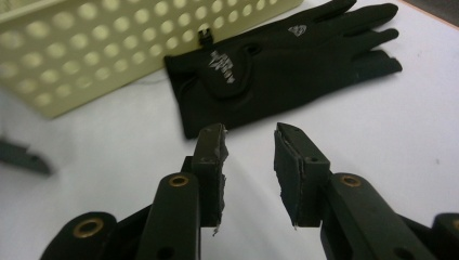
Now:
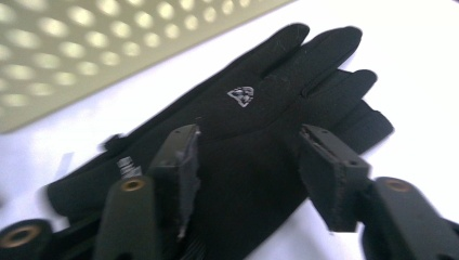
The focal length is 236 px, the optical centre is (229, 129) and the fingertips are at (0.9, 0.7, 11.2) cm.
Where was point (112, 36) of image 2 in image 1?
[160, 32]
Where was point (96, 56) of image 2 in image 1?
[147, 49]
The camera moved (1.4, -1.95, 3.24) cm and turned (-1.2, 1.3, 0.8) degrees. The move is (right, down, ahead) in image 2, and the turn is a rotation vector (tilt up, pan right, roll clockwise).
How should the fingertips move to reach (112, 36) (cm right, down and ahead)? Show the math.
Same point in image 1: (160, 32)
Lens distortion: small
Without the rotation = (160, 32) rotated by (1.2, -1.3, -0.8) degrees = (152, 26)
Parallax in x = 152 - 112 = 40 px
Pixels from centre = 152 - 229 = -77 px
Depth = (focal length * move right - pixels from centre * move ahead) / parallax = (236 * 1.4 - (-77) * 3.24) / 40 = (330.4 - (-249.48)) / 40 = 579.88 / 40 = 14.5 cm
Right of the camera = (x - centre x) * depth / focal length = (112 - 229) * 14.5 / 236 = -7.2 cm
Down from the camera = (y - centre y) * depth / focal length = (36 - 129) * 14.5 / 236 = -5.7 cm
From the fingertips = (right, down, depth) - fingertips = (-7.2, -5.7, 14.5) - (0.9, 0.7, 11.2) = (-8.1, -6.4, 3.3) cm
Would closing now pinch that exact spot? no
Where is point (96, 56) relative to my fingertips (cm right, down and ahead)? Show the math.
Same point in image 1: (147, 49)
Lens distortion: small
Without the rotation = (147, 49) rotated by (1.2, -1.3, -0.8) degrees = (139, 44)
Parallax in x = 139 - 96 = 43 px
Pixels from centre = 139 - 229 = -90 px
Depth = (focal length * move right - pixels from centre * move ahead) / parallax = (236 * 1.4 - (-90) * 3.24) / 43 = (330.4 - (-291.6)) / 43 = 622 / 43 = 14.5 cm
Right of the camera = (x - centre x) * depth / focal length = (96 - 229) * 14.5 / 236 = -8.2 cm
Down from the camera = (y - centre y) * depth / focal length = (56 - 129) * 14.5 / 236 = -4.5 cm
From the fingertips = (right, down, depth) - fingertips = (-8.2, -4.5, 14.5) - (0.9, 0.7, 11.2) = (-9.1, -5.2, 3.3) cm
Would closing now pinch that exact spot? no
